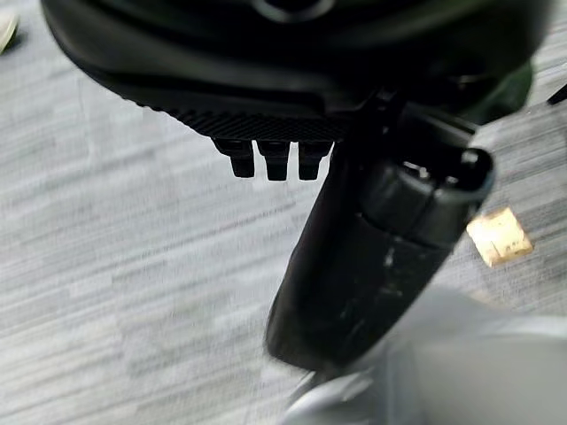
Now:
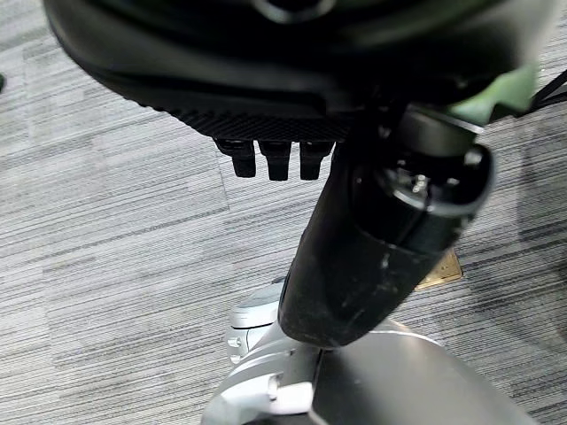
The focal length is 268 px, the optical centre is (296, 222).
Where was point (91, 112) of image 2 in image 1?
[152, 125]
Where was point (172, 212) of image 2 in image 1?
[240, 213]
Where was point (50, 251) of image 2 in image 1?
[119, 259]
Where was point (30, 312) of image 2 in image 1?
[100, 321]
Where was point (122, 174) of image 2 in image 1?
[187, 180]
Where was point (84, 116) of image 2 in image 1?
[145, 129]
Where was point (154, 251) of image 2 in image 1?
[226, 251]
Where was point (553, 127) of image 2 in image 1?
out of view
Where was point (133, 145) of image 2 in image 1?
[196, 153]
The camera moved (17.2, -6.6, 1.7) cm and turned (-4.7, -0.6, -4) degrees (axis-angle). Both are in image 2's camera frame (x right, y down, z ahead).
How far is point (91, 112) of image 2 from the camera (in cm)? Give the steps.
Same point in image 1: (152, 125)
Lens distortion: small
With the camera's turn undone = (152, 125) rotated by (4.7, 0.6, 4) degrees = (159, 90)
Disparity in x = 159 - 91 = 68 px
Pixels from centre = 159 - 296 = -137 px
Depth = (focal length * move right - pixels from centre * move ahead) / disparity = (268 * 17.2 - (-137) * 1.7) / 68 = (4609.6 - (-232.9)) / 68 = 4842.5 / 68 = 71.2 cm
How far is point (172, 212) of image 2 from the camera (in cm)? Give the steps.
Same point in image 1: (240, 213)
Lens distortion: small
With the camera's turn undone = (240, 213) rotated by (4.7, 0.6, 4) degrees = (244, 187)
Disparity in x = 244 - 172 = 72 px
Pixels from centre = 244 - 296 = -52 px
Depth = (focal length * move right - pixels from centre * move ahead) / disparity = (268 * 17.2 - (-52) * 1.7) / 72 = (4609.6 - (-88.4)) / 72 = 4698 / 72 = 65.2 cm
